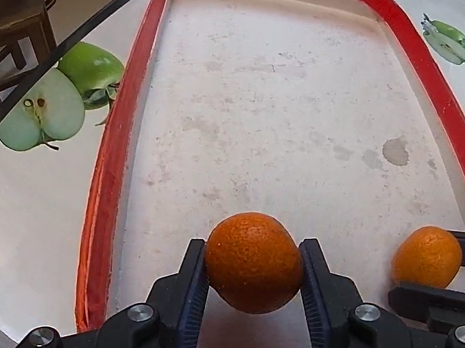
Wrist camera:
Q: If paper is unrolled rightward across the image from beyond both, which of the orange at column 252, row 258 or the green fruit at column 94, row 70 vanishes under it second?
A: the orange
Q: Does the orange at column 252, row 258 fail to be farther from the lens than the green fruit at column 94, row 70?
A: yes
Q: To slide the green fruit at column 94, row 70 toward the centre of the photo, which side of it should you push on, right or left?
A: left
